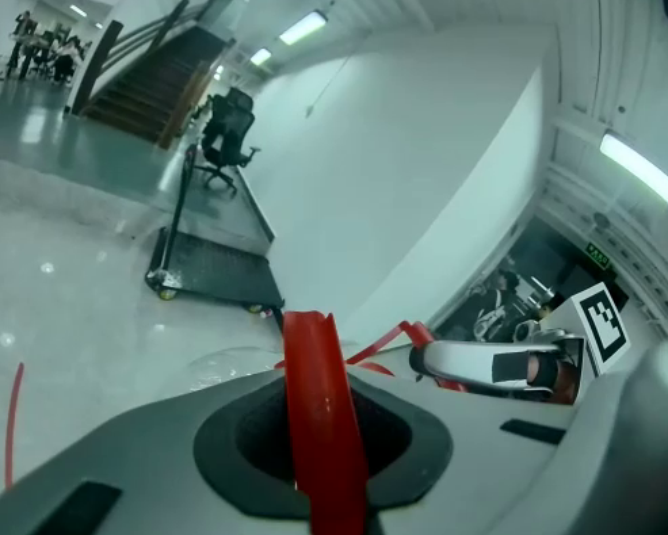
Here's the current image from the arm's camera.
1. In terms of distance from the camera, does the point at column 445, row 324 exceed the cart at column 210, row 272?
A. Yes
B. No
A. Yes
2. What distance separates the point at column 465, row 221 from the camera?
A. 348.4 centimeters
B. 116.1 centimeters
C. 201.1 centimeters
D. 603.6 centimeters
B. 116.1 centimeters
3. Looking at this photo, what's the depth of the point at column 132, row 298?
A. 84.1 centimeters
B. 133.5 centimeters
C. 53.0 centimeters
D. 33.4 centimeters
A. 84.1 centimeters
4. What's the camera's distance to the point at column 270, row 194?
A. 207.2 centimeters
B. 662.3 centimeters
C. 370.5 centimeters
A. 207.2 centimeters
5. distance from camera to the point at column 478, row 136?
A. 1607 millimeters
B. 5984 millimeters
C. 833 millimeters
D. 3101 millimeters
C. 833 millimeters
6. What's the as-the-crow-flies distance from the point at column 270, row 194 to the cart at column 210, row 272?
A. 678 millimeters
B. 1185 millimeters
B. 1185 millimeters
